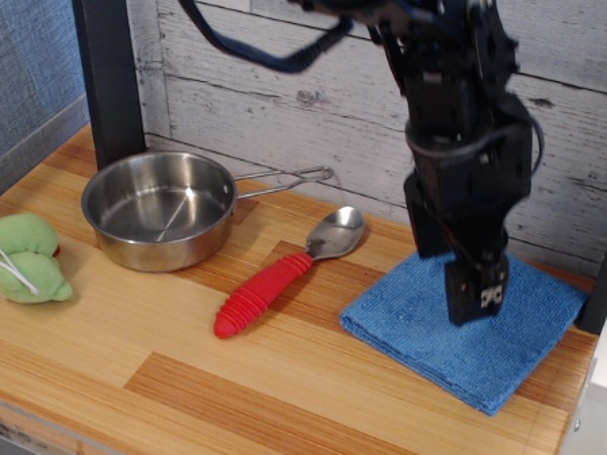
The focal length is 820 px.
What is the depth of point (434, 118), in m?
0.364
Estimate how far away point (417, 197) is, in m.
0.442
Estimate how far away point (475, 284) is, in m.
0.404
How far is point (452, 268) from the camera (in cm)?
40.3
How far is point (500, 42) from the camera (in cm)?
34.5
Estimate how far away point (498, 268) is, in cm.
39.9
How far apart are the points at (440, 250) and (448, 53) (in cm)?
14.5
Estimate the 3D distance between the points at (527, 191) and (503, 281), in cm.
4.6
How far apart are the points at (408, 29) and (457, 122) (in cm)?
6.1
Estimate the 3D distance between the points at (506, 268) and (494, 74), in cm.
9.6
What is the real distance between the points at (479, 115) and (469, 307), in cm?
10.5
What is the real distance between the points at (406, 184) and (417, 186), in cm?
0.8
